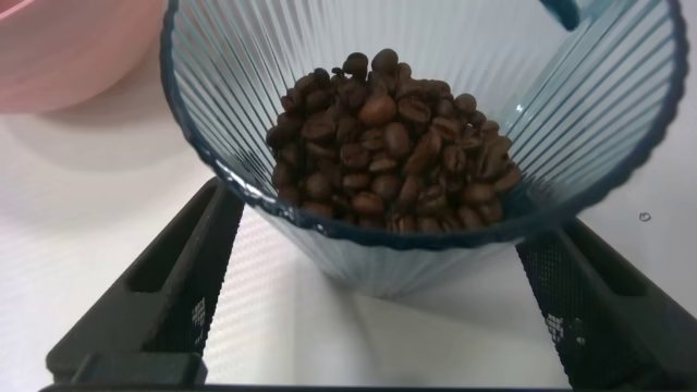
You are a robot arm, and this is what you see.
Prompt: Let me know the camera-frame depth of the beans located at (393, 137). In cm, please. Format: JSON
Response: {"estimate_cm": 11.5}

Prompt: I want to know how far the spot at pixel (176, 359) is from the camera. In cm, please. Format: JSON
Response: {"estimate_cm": 6.4}

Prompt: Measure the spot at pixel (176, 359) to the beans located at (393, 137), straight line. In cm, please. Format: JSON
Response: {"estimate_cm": 8.5}

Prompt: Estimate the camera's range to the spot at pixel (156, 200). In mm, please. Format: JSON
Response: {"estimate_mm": 164}

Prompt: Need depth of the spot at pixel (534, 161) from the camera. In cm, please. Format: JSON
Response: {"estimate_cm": 11.1}

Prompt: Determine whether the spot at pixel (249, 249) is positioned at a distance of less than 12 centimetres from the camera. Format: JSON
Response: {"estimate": false}

